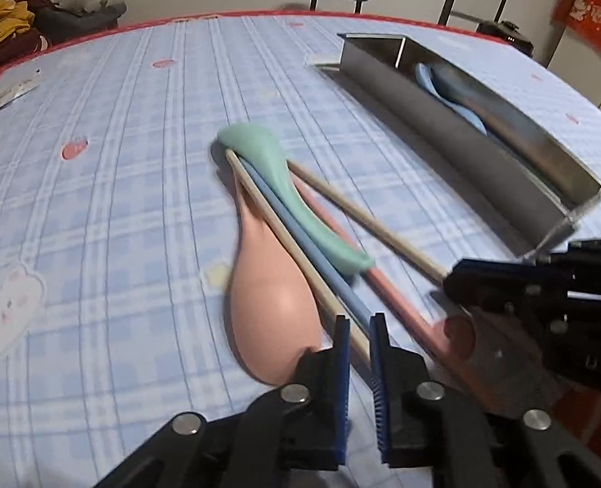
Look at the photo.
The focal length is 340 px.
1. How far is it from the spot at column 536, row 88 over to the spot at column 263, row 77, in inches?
~17.7 in
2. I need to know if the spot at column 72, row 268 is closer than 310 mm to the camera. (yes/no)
yes
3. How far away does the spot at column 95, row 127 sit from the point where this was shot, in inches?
~9.6 in
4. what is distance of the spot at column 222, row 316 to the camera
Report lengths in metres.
~0.154 m
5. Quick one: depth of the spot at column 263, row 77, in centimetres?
~31.2 cm
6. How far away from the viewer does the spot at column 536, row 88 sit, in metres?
~0.429 m
